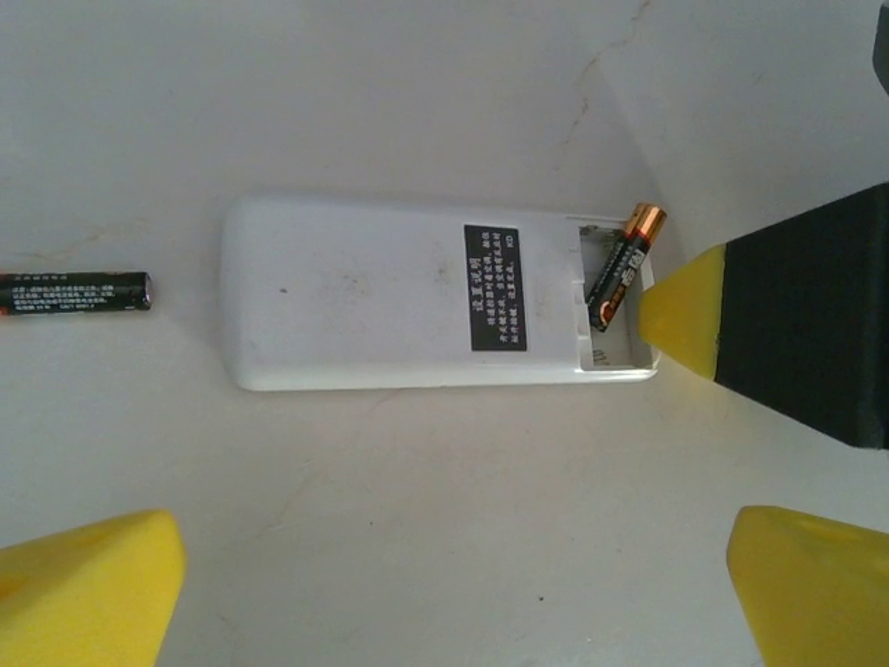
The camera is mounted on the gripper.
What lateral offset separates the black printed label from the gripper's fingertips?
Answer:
right 1.2cm
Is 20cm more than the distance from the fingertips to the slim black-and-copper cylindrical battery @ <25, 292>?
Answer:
yep
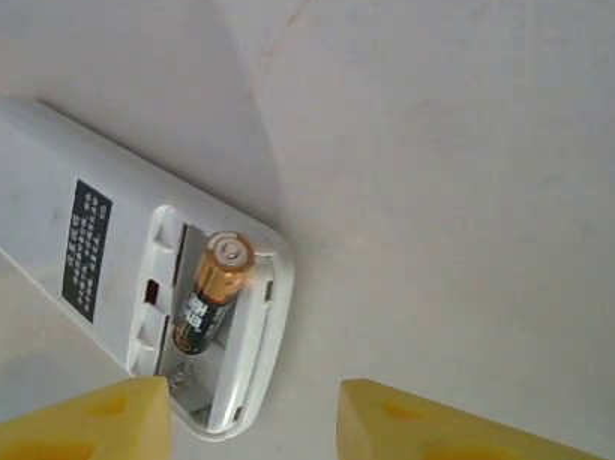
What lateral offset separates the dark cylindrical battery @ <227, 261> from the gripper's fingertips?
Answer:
left 0.6cm
